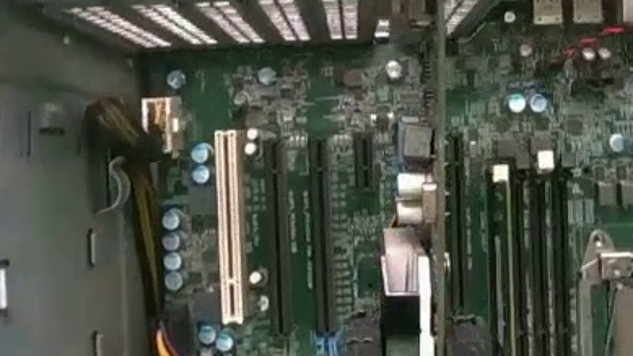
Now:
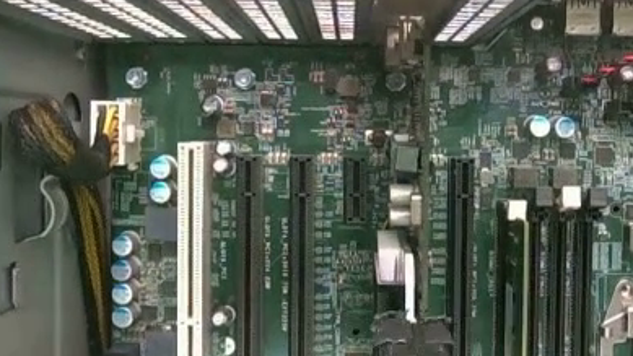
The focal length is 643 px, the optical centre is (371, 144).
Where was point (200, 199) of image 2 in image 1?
[235, 178]
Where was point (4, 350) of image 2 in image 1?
[87, 299]
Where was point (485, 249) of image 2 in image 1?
[477, 210]
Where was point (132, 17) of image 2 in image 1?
[178, 27]
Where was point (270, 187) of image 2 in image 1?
[293, 166]
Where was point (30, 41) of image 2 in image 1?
[95, 51]
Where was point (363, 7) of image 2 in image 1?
[364, 10]
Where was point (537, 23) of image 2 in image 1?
[510, 17]
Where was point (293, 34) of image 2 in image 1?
[307, 36]
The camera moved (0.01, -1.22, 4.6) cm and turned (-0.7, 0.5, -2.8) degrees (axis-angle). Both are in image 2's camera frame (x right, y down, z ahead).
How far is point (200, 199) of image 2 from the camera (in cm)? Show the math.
In image 1: (235, 178)
Lens distortion: small
Without the rotation = (235, 178) rotated by (0.7, -0.5, 2.8) degrees = (228, 163)
Disparity in y = 163 − 199 = -36 px
Pixels from centre = 163 − 144 = 19 px
Depth = (focal length × move down − pixels from centre × move ahead) ÷ disparity = (643 × (-1.22) − 19 × 4.6) ÷ (-36) = (-784.46 − 87.4) ÷ (-36) = -871.86 ÷ (-36) = 24.2 cm
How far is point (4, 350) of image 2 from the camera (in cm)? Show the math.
In image 1: (87, 299)
Lens distortion: small
Without the rotation = (87, 299) rotated by (0.7, -0.5, 2.8) degrees = (74, 277)
Disparity in y = 277 − 350 = -73 px
Pixels from centre = 277 − 144 = 133 px
Depth = (focal length × move down − pixels from centre × move ahead) ÷ disparity = (643 × (-1.22) − 133 × 4.6) ÷ (-73) = (-784.46 − 611.8) ÷ (-73) = -1396.26 ÷ (-73) = 19.1 cm
